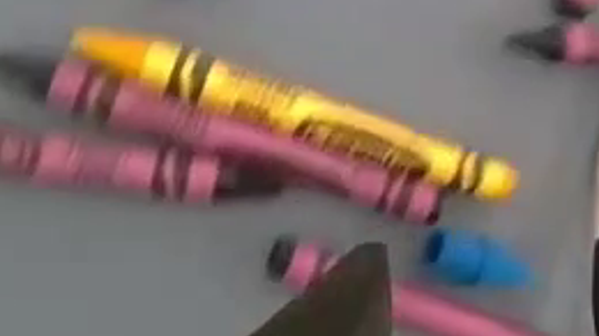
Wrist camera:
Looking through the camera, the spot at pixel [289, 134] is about 0.151 meters away.
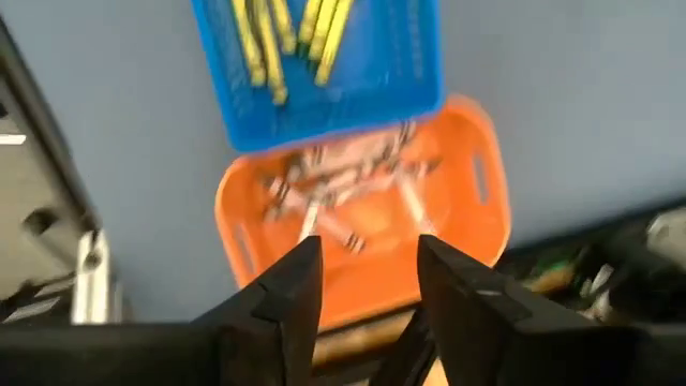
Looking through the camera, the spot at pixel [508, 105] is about 0.245 meters away.
